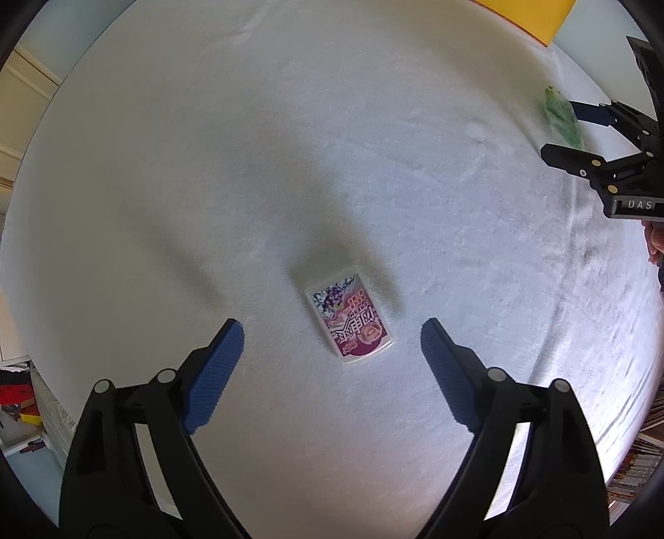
How far off is the white cloth at (290, 165) from whoever took this picture (millimetres)? Tell me briefly.
Roughly 130 mm.
In this photo, does pixel (365, 448) lie less than 65 mm from the point the shot was taken from?
No
Would the small purple-and-white snack packet at (351, 319) be more than 90 mm from the camera in this shot?
Yes
